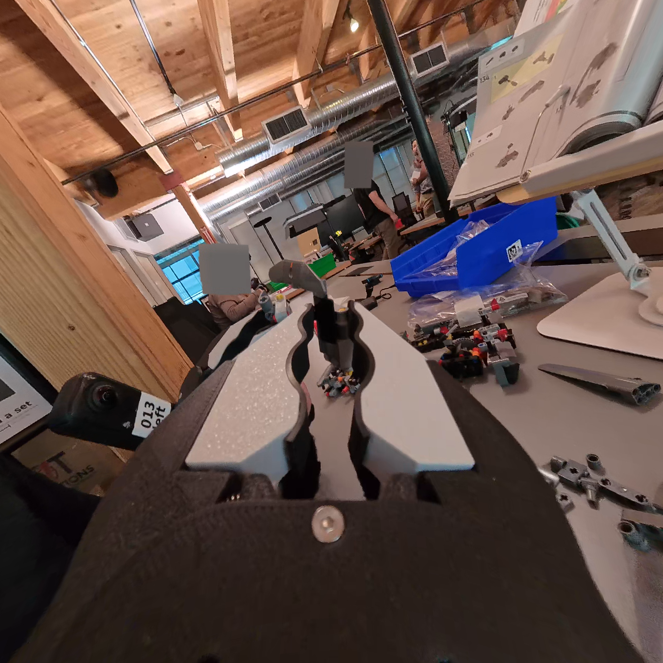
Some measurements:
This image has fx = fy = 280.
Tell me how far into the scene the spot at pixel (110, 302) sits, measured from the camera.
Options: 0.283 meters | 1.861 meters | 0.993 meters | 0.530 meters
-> 0.530 meters
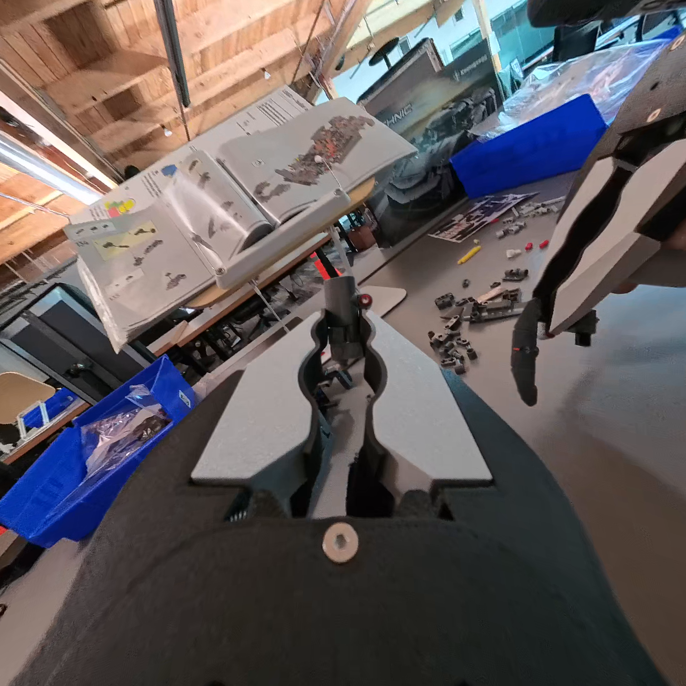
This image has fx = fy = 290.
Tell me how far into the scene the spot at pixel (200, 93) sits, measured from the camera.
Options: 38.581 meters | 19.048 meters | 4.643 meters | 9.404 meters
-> 4.643 meters
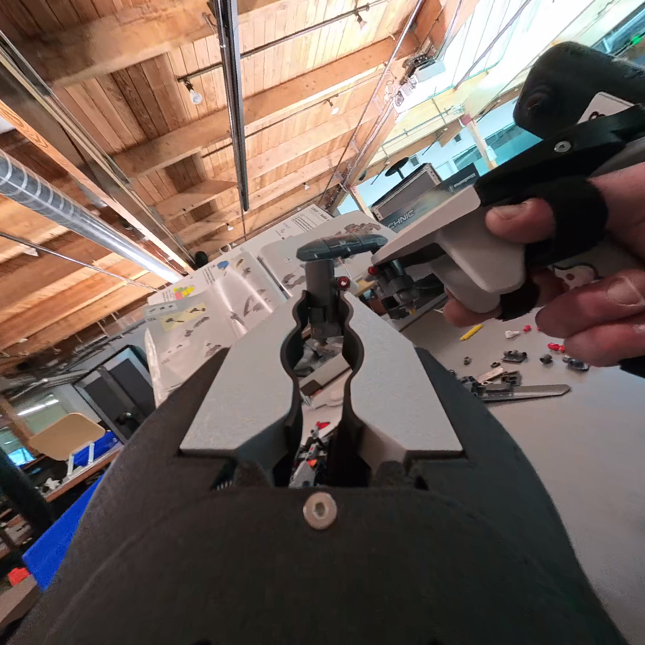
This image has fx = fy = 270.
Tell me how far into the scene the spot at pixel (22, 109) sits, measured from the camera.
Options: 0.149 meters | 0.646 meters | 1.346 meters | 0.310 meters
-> 1.346 meters
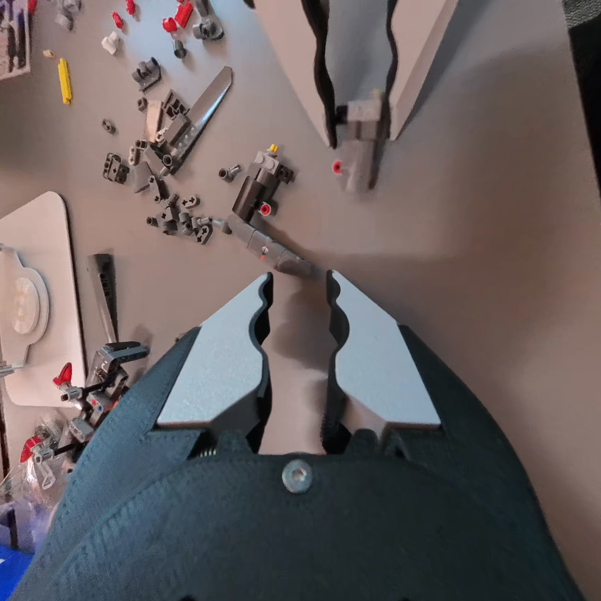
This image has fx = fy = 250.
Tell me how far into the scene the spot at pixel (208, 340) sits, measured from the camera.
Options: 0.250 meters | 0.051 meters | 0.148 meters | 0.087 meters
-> 0.087 meters
